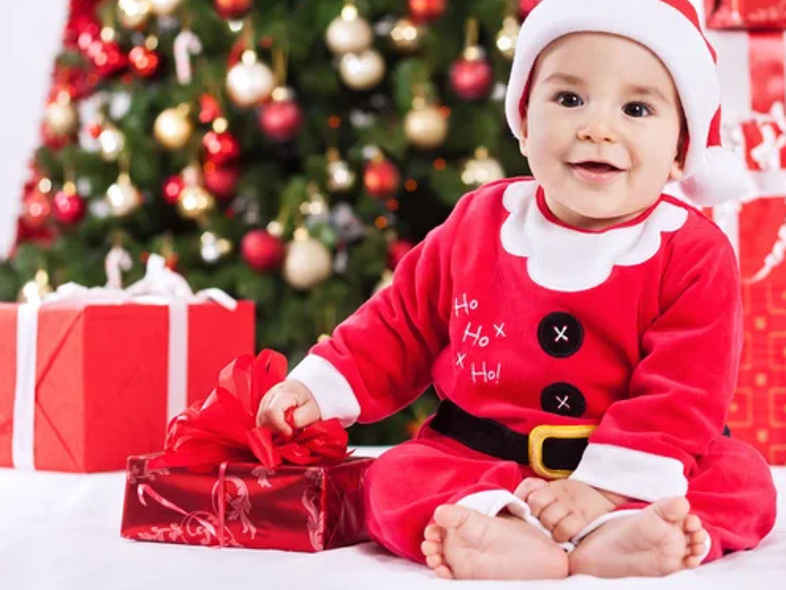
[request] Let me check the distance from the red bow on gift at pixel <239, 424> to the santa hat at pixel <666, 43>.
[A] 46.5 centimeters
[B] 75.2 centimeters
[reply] A
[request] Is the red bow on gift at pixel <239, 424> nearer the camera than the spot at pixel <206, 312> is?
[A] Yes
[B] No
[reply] A
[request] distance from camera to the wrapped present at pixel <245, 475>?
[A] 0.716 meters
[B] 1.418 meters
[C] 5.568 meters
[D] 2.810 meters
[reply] B
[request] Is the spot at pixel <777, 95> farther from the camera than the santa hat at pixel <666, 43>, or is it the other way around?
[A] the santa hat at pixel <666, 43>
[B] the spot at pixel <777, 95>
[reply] B
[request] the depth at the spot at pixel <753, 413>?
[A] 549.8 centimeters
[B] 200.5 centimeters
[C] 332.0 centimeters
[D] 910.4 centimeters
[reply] B
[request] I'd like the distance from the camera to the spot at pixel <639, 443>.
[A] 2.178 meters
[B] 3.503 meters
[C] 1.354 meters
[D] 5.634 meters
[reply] C
